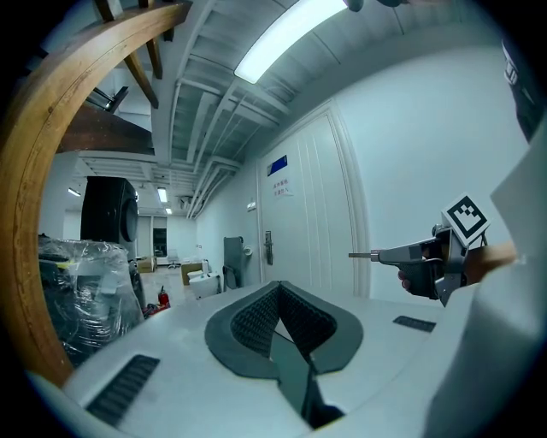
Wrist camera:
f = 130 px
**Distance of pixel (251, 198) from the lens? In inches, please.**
63.8 in

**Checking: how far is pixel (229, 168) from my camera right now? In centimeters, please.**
197.3 cm

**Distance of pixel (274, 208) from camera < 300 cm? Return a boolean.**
true

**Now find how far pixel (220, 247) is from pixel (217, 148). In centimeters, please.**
190.7 cm

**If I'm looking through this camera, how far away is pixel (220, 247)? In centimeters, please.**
256.6 cm

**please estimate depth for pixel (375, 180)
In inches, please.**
22.9 in

